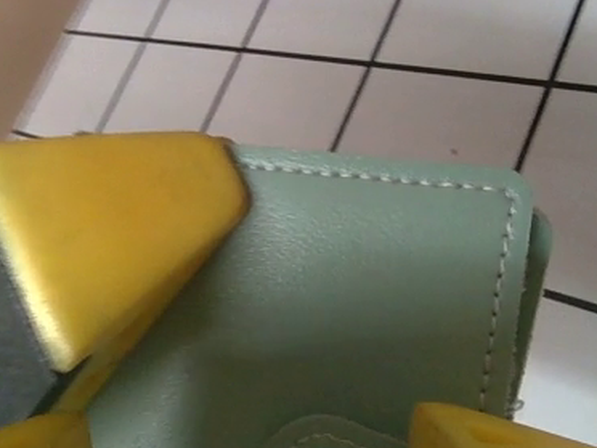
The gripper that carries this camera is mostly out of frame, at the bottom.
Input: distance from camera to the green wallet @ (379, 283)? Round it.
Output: Estimated at 0.09 metres.
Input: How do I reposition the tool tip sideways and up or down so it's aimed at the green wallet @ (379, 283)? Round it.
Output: Move 0.02 metres to the right and 0.02 metres up to align with the green wallet @ (379, 283).
